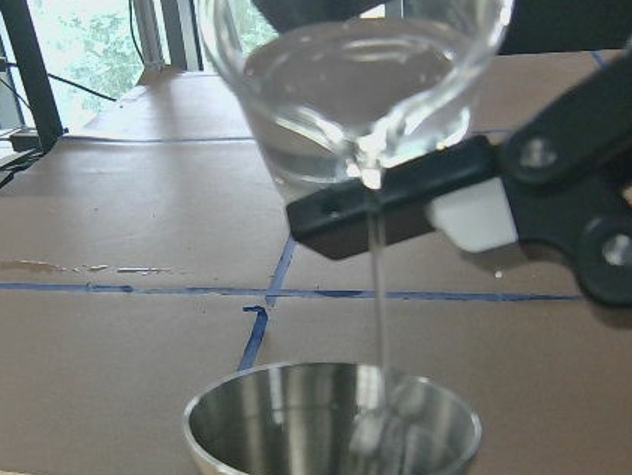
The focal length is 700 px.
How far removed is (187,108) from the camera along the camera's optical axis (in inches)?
44.44

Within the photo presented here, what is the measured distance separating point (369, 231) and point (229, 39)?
0.149ft

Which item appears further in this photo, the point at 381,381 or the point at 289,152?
the point at 381,381

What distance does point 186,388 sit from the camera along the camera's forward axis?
1.597ft

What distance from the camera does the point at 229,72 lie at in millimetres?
133

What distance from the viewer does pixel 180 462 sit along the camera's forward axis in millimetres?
421

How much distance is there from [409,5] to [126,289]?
0.528m

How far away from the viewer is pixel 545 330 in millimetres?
525

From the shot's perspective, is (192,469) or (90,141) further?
(90,141)

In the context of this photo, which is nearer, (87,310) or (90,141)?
(87,310)

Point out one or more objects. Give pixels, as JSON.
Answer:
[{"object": "beaker", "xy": [357, 38]}]

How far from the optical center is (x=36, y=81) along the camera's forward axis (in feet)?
3.500

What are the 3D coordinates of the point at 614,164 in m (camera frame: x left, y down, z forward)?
(-0.047, -0.012, 0.116)

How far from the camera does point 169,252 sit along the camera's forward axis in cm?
67.8

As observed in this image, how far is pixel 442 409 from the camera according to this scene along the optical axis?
21.4 centimetres

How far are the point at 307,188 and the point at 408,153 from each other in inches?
1.02

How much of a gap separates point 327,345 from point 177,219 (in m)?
0.291

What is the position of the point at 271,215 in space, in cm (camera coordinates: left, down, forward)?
(4.7, -2.4, 74.1)
